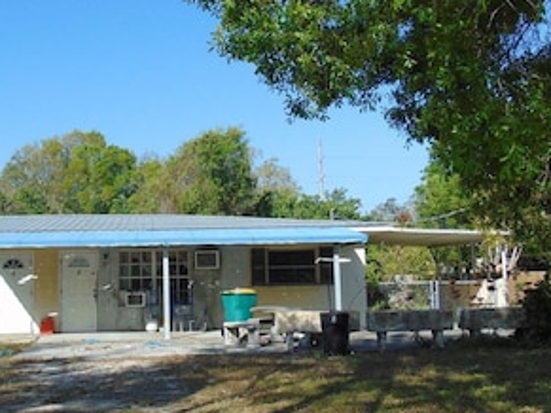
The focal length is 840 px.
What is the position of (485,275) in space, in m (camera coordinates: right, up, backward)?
(8.18, -2.70, -34.34)

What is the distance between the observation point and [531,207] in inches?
422

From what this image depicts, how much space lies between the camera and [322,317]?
15552 millimetres

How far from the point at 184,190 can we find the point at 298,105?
3437cm

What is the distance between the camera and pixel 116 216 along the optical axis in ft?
83.6

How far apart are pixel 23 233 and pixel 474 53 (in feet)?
50.9

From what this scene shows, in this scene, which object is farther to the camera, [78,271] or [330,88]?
[78,271]

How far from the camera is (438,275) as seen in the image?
3370cm

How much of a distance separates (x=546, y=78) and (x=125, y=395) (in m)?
6.85

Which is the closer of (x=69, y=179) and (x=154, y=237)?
(x=154, y=237)

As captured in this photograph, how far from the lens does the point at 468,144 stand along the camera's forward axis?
5.62 meters

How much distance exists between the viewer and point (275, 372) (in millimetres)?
12638

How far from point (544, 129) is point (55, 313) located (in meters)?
17.5

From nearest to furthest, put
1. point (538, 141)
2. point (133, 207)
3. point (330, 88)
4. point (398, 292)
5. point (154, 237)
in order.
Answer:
point (538, 141)
point (330, 88)
point (154, 237)
point (398, 292)
point (133, 207)

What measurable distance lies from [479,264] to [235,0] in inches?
1192

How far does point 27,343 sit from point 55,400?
833cm

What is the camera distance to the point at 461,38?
5.75m

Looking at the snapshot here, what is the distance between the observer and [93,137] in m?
54.0

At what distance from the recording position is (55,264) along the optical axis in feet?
69.7

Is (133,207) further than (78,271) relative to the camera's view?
Yes

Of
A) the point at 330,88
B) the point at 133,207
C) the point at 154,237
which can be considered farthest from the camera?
the point at 133,207

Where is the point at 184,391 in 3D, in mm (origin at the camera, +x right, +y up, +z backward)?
(-1201, -2412, -10959)

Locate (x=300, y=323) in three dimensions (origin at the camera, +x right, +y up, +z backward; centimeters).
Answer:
(45, -226, -1656)
